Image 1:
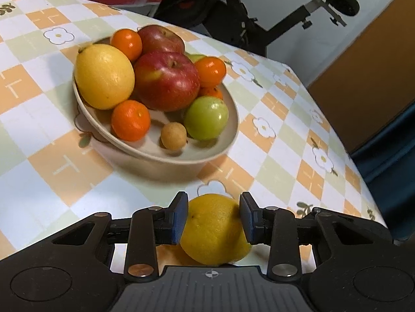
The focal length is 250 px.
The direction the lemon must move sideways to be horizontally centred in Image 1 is right.
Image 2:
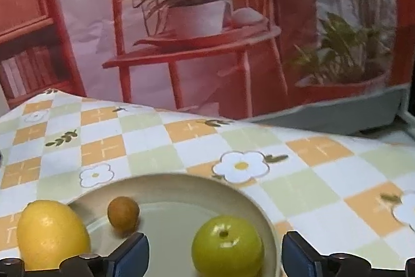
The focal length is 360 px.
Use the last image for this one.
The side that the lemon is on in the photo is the left.
